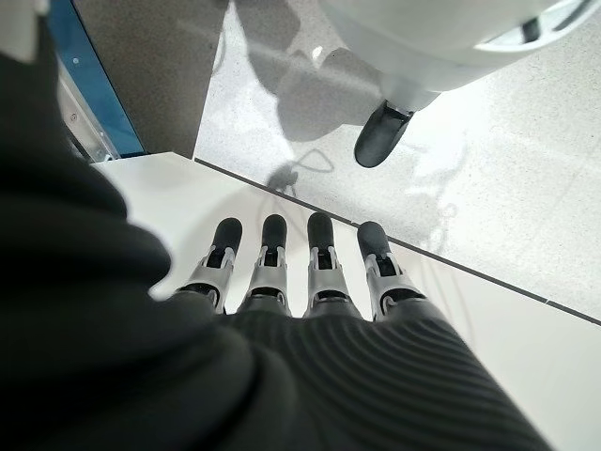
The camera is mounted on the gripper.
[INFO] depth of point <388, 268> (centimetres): 10.4
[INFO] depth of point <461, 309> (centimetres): 34.6
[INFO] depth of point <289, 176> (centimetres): 57.1
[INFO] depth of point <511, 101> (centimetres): 44.4
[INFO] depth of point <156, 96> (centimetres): 57.9
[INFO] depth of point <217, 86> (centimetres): 55.1
